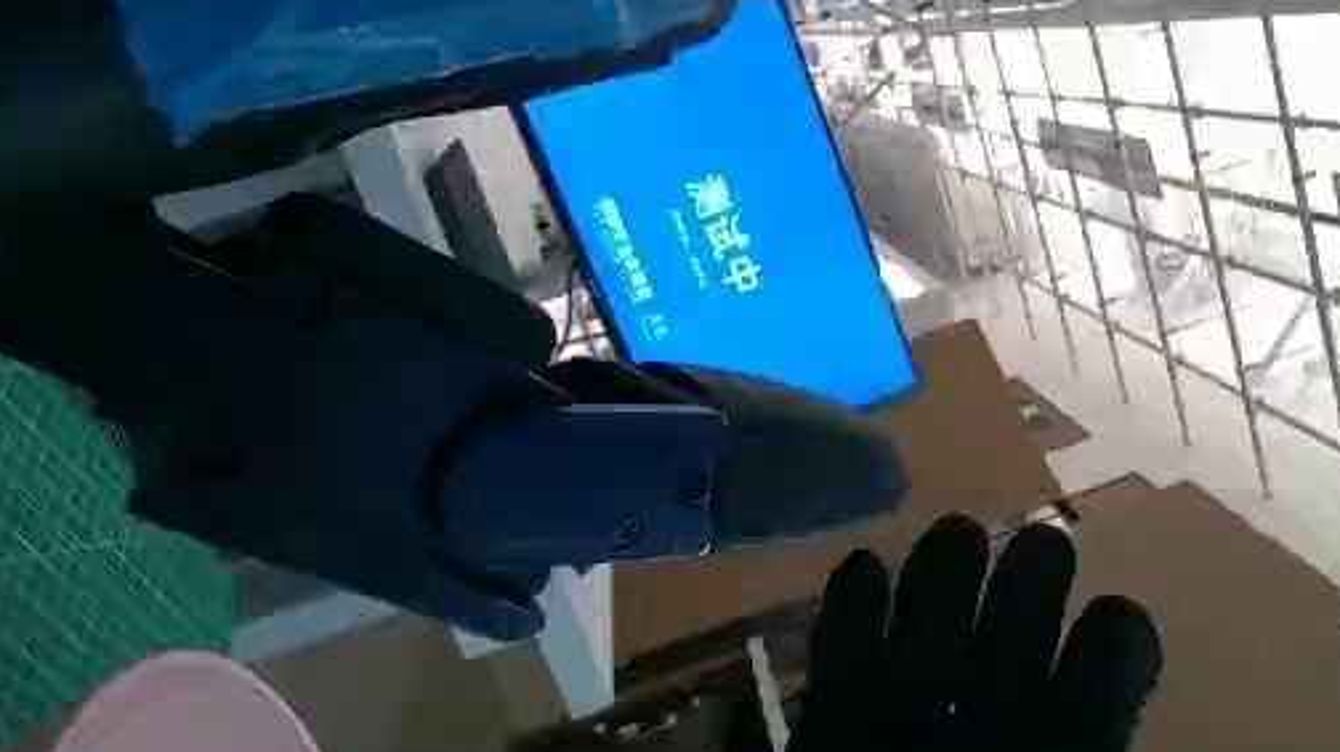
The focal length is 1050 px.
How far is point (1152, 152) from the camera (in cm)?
445.2
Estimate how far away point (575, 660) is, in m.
1.091
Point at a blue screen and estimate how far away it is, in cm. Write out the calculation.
Location: (729, 221)
Opposite edges: (597, 295), (845, 186)
Apparent size = √((845 - 597)² + (295 - 186)²) = 271 px
Real size ≈ 32.5 cm
Distance = focal length × real size / apparent size = 1050 × 32.5 / 271 = 125.9 cm
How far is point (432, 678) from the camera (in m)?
2.378
